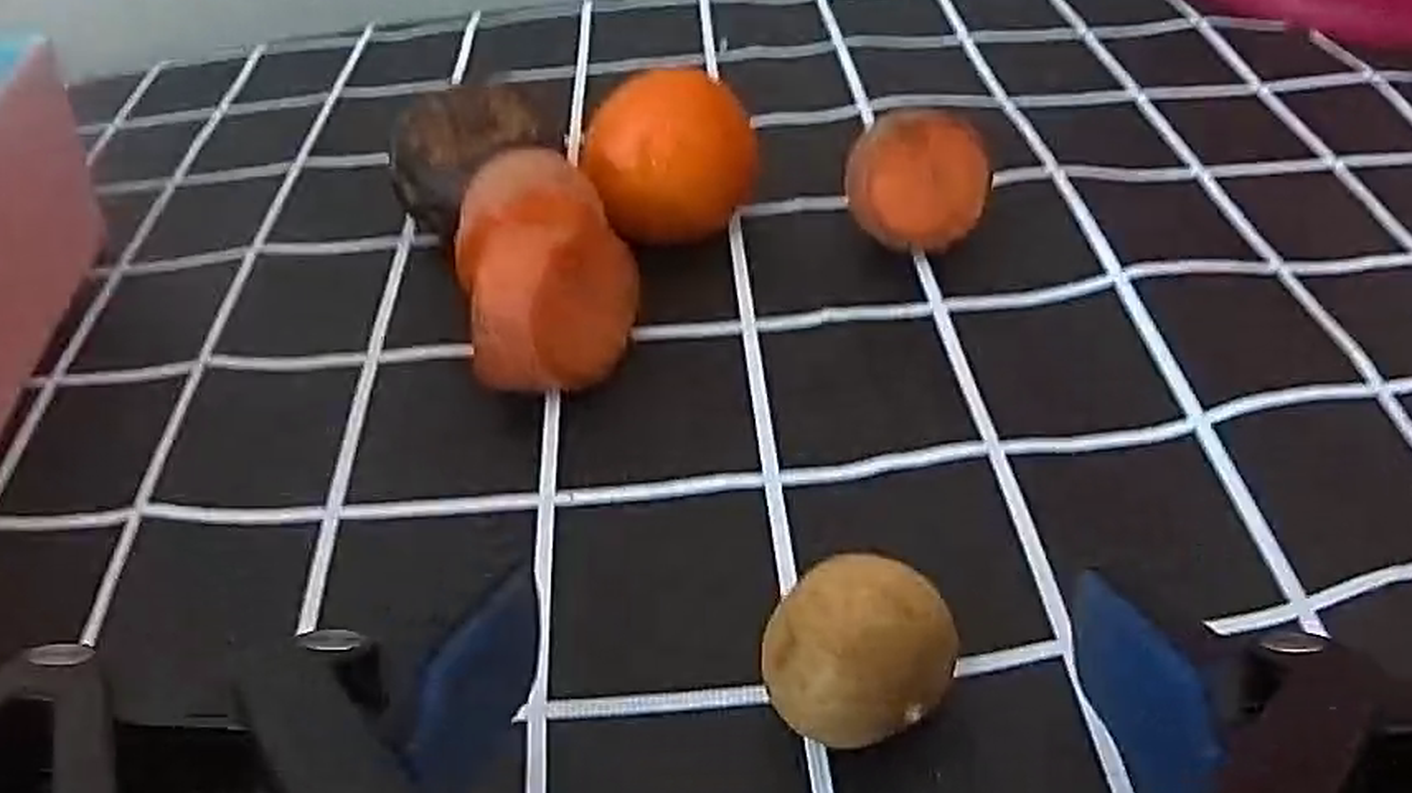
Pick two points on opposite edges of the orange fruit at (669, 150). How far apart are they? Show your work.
Actual size: about 3.9 cm
Opposite edges: (630, 77), (713, 233)
Size in the image = sqrt((713 - 630)^2 + (233 - 77)^2) = 177 px
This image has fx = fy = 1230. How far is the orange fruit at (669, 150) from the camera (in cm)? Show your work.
Distance = focal length * actual size / size in the image = 1230 * 3.9 / 177 = 27.1 cm
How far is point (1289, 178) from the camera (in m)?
0.29
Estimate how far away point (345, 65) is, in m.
0.38
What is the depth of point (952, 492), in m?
0.21
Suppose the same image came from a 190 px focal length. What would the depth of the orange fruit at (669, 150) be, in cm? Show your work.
Distance = focal length * actual size / size in the image = 190 * 3.9 / 177 = 4.2 cm
